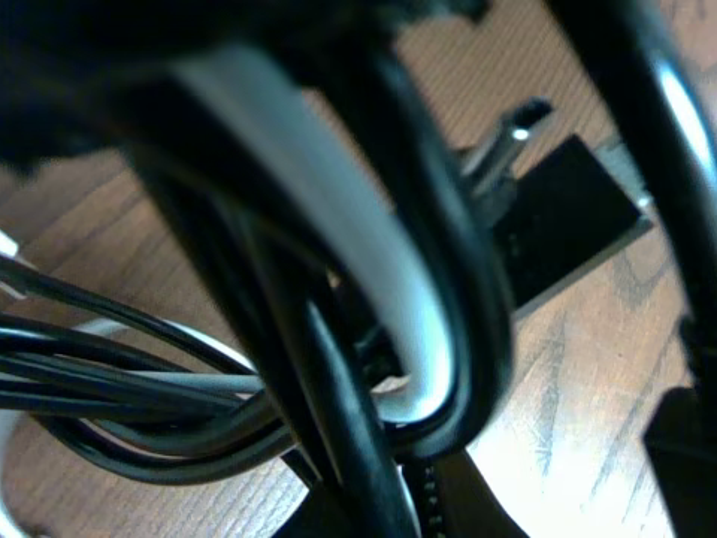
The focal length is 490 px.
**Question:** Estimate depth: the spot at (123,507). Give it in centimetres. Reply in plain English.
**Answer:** Seen from the camera, the spot at (123,507) lies at a depth of 18.6 cm.

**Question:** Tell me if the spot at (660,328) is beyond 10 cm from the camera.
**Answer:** yes

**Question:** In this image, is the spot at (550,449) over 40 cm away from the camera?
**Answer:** no

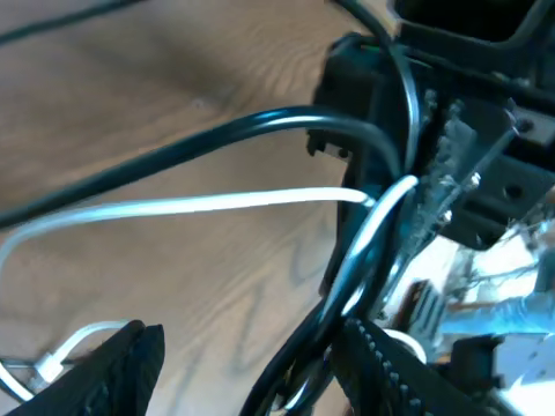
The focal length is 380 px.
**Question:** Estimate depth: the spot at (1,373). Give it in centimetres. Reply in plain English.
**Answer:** Seen from the camera, the spot at (1,373) lies at a depth of 26.1 cm.

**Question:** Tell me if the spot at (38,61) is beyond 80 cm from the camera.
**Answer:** no

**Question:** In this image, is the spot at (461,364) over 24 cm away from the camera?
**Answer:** yes

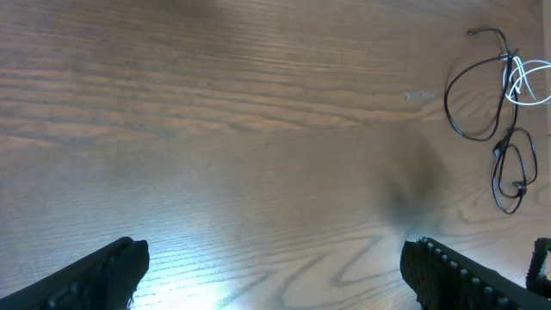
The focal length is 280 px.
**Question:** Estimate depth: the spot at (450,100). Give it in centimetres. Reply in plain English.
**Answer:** Seen from the camera, the spot at (450,100) lies at a depth of 52.8 cm.

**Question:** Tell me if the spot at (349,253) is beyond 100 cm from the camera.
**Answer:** no

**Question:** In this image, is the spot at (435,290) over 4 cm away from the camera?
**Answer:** yes

